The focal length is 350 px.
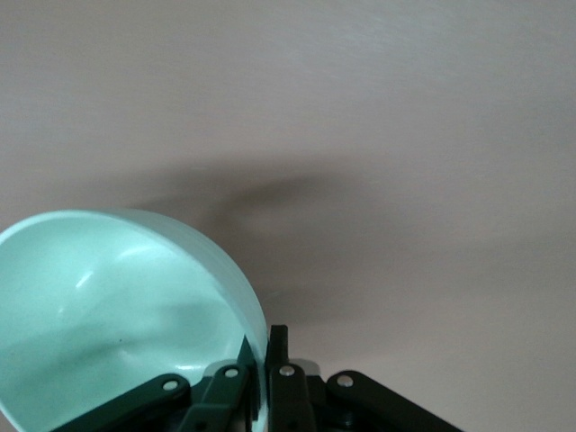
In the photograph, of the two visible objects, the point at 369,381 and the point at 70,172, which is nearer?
the point at 369,381

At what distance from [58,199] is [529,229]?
0.922 feet

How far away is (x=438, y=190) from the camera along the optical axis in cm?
19.9

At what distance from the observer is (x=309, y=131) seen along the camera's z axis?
192mm

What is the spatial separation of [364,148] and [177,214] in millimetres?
115

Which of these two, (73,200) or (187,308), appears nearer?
(187,308)

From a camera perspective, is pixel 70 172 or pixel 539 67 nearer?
pixel 539 67

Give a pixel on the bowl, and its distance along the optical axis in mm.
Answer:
(107, 305), 176 mm

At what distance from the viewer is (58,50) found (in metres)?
0.184

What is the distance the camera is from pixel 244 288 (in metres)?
0.149

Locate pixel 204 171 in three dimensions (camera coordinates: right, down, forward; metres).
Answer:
(-0.049, -0.026, 0.200)

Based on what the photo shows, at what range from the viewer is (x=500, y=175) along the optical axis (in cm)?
19.6

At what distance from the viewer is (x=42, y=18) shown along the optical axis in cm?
18.1

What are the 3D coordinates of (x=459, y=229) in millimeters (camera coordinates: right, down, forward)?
(100, 7, 205)

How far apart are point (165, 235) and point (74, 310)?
0.272 ft

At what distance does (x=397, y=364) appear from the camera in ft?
0.760

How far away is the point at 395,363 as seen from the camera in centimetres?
23.1

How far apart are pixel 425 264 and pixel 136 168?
0.181 metres
